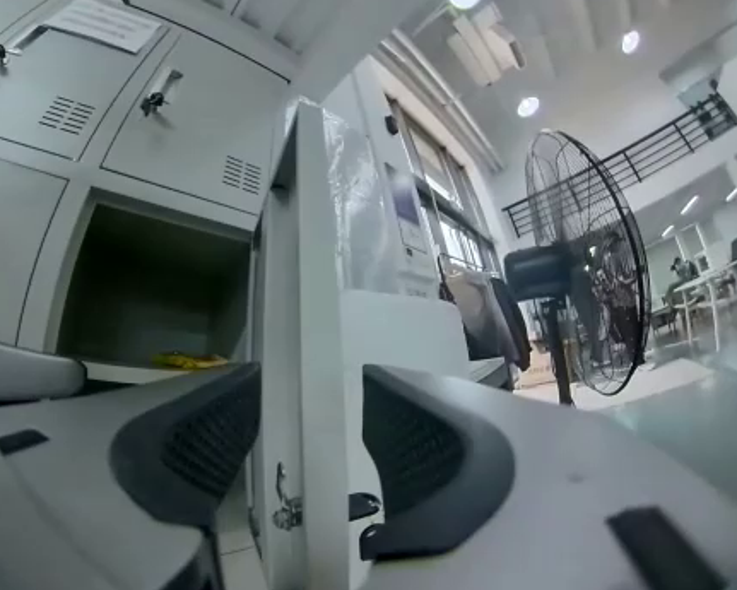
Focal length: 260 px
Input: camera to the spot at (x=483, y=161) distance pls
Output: 5132 mm, roughly.
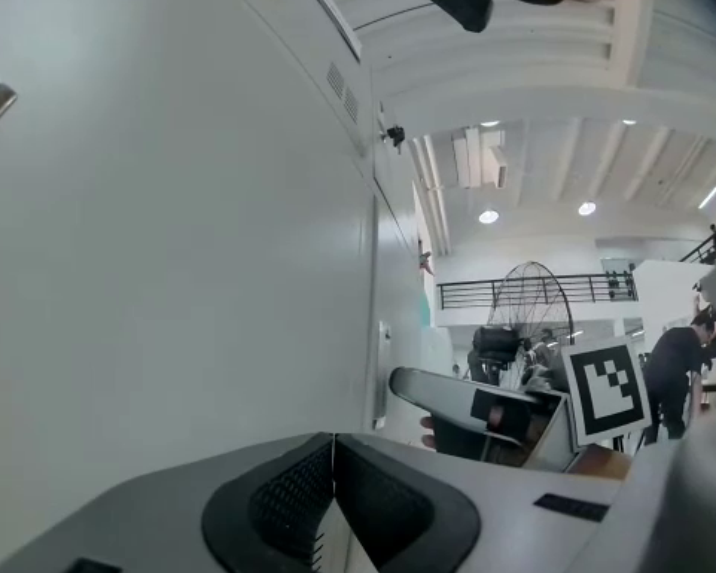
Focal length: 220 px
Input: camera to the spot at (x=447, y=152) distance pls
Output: 4161 mm, roughly.
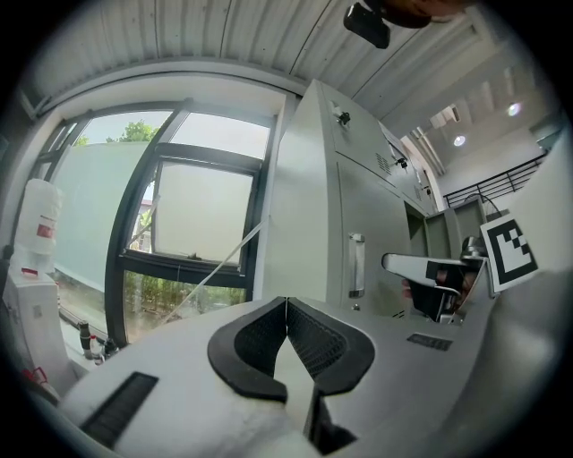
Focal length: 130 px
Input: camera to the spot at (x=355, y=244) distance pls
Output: 217 mm, roughly.
